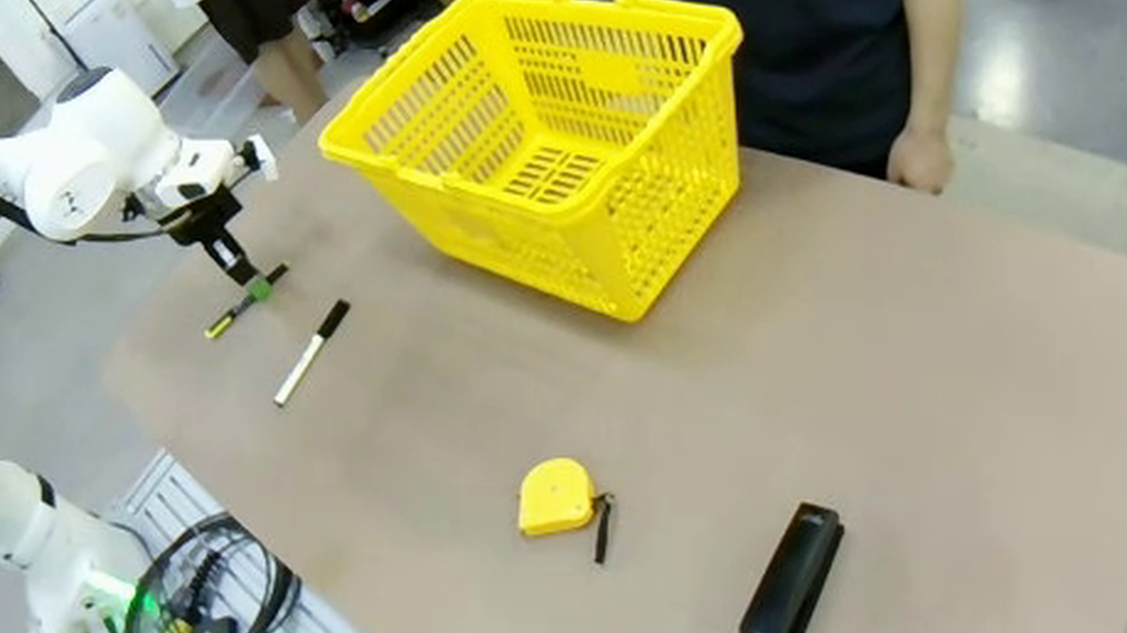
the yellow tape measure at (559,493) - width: 6.1 cm.
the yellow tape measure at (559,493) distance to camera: 70.5 cm.
